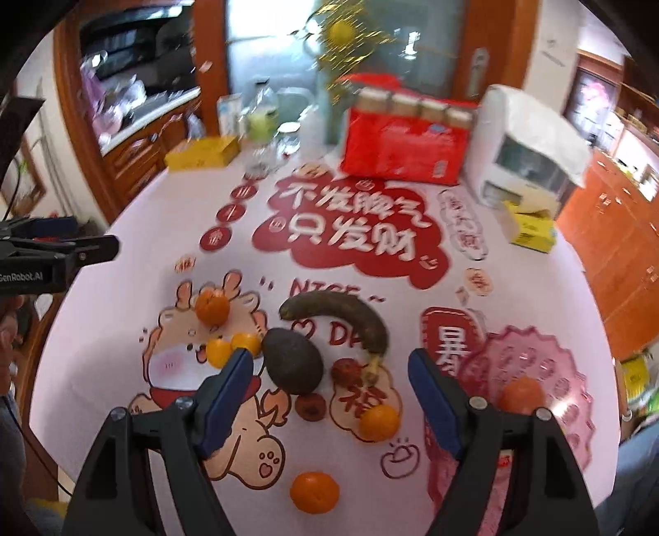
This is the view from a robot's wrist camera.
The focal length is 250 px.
Q: For the log: distance between the white appliance seen at column 523, row 156 and the orange fruit seen at column 522, row 395?
(1) 48.2 centimeters
(2) 201.7 centimeters
(3) 98.6 centimeters
(4) 412.5 centimeters
A: 1
Q: Let me know whether the dark avocado seen at column 293, row 360 exceeds 3 centimeters in width.
(1) No
(2) Yes
A: 2
Q: How do the dark avocado seen at column 293, row 360 and the browned banana seen at column 357, row 313 compare, which is closer to the camera?
(1) the dark avocado
(2) the browned banana
A: 1
Q: Which one is less deep in the scene, the white appliance seen at column 523, row 156 or the pink scalloped plate seen at column 540, row 363?
(1) the pink scalloped plate
(2) the white appliance
A: 1
